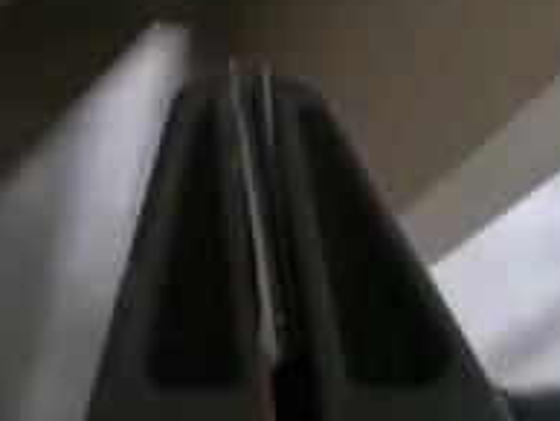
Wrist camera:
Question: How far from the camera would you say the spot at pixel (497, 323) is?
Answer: 88.1 centimeters

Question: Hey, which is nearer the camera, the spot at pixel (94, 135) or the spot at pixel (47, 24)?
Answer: The spot at pixel (47, 24)

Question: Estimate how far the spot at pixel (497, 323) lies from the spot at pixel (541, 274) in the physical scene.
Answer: 7.3 centimeters

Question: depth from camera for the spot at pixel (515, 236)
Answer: 93.2 centimeters

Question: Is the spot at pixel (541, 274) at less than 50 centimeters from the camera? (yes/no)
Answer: No

